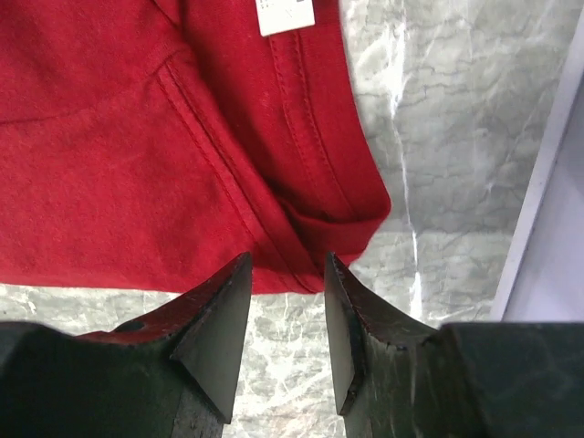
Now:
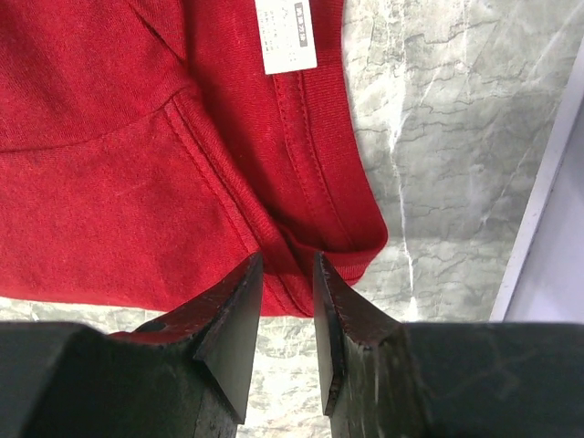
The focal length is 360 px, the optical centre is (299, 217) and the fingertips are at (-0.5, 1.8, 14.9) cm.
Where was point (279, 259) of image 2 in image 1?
[279, 234]
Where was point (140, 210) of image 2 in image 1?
[135, 184]
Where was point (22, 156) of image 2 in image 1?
[12, 128]
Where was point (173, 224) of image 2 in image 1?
[170, 198]
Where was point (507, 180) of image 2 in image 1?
[512, 144]
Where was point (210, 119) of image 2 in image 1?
[205, 86]
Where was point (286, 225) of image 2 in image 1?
[286, 198]
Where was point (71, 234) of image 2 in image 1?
[65, 212]
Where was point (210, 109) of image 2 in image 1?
[205, 76]
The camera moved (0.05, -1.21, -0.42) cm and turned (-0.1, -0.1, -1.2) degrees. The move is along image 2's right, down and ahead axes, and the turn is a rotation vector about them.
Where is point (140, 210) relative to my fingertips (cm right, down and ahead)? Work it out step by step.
In image 1: (135, 184)
Lens distortion: small
With the camera's turn undone = (135, 184) rotated by (0.1, 0.1, 1.2) degrees = (136, 180)
Parallax in y = 180 - 210 = -30 px
Pixels from centre = 180 - 217 = -37 px
Depth = (focal length · move down - pixels from centre · move ahead) / parallax = (360 · (-1.21) - (-37) · (-0.42)) / (-30) = (-435.6 - 15.54) / (-30) = -451.14 / (-30) = 15.0 cm
Right of the camera = (x - centre x) · depth / focal length = (140 - 299) · 15.0 / 360 = -6.6 cm
Down from the camera = (y - centre y) · depth / focal length = (210 - 217) · 15.0 / 360 = -0.3 cm
Offset = (right, down, depth) - fingertips = (-6.6, -0.3, 15.0) - (-0.5, 1.8, 14.9) = (-6.1, -2.1, 0.1) cm
Would closing now pinch that exact spot? no
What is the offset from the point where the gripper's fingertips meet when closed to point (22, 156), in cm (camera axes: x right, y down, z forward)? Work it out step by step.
In image 1: (12, 128)
Lens distortion: small
With the camera's turn undone = (12, 128) rotated by (0.1, 0.1, 1.2) degrees = (15, 121)
Parallax in y = 121 - 156 = -35 px
Pixels from centre = 121 - 217 = -96 px
Depth = (focal length · move down - pixels from centre · move ahead) / parallax = (360 · (-1.21) - (-96) · (-0.42)) / (-35) = (-435.6 - 40.32) / (-35) = -475.92 / (-35) = 13.6 cm
Right of the camera = (x - centre x) · depth / focal length = (22 - 299) · 13.6 / 360 = -10.5 cm
Down from the camera = (y - centre y) · depth / focal length = (156 - 217) · 13.6 / 360 = -2.3 cm
Offset = (right, down, depth) - fingertips = (-10.5, -2.3, 13.6) - (-0.5, 1.8, 14.9) = (-10.0, -4.1, -1.3) cm
Would closing now pinch that exact spot? no
